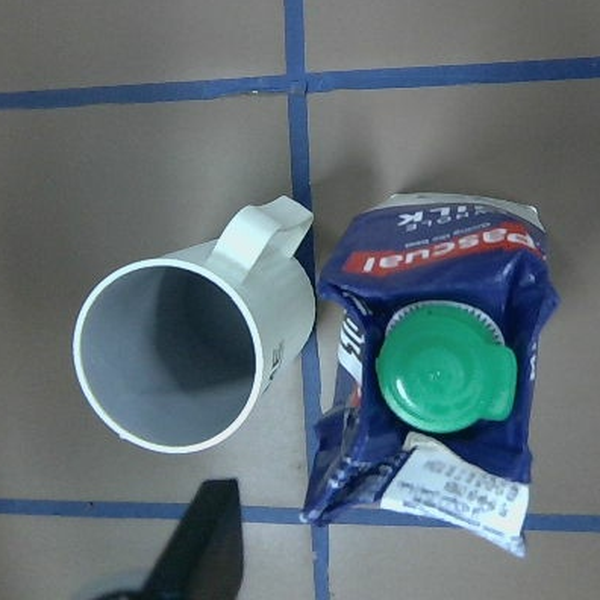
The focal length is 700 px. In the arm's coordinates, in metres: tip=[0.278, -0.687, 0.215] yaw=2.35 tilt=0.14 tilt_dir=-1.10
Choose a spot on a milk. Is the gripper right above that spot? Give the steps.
Milk: pixel (432, 373)
Going straight down, the gripper lands at: (456, 454)
Gap right in the image: about -0.005 m
Gap up in the image: about 0.023 m
Image right, in the arm's axes = (cos(yaw), sin(yaw)) = (cos(2.35), sin(2.35)) = (-0.703, 0.711)
Image up, in the arm's axes = (-sin(yaw), cos(yaw)) = (-0.711, -0.703)
Move = gap right * image right + gap up * image up = -0.005 * (-0.703, 0.711) + 0.023 * (-0.711, -0.703) = (-0.013, -0.020) m
Target = tip + move = (0.278, -0.687) + (-0.013, -0.020) = (0.265, -0.707) m
Length of the move = sqrt((-0.013)^2 + (-0.020)^2) = 0.024 m
Lined up (within 0.02 m)? 0.024 >= 0.02, so no
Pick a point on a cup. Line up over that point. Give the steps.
Cup: pixel (175, 352)
Going straight down, the gripper lands at: (456, 454)
Gap right in the image: about -0.153 m
Gap up in the image: about -0.012 m (measured in the arm's xy plane; from this camera angle, the point appears above the landing spot)
Image right, in the arm's axes = (cos(yaw), sin(yaw)) = (cos(2.35), sin(2.35)) = (-0.703, 0.711)
Image up, in the arm's axes = (-sin(yaw), cos(yaw)) = (-0.711, -0.703)
Move = gap right * image right + gap up * image up = -0.153 * (-0.703, 0.711) + (-0.012) * (-0.711, -0.703) = (0.116, -0.100) m
Target = tip + move = (0.278, -0.687) + (0.116, -0.100) = (0.394, -0.787) m
Length of the move = sqrt(0.116^2 + (-0.100)^2) = 0.153 m
Already lined up (within 0.02 m)? 0.153 >= 0.02, so no
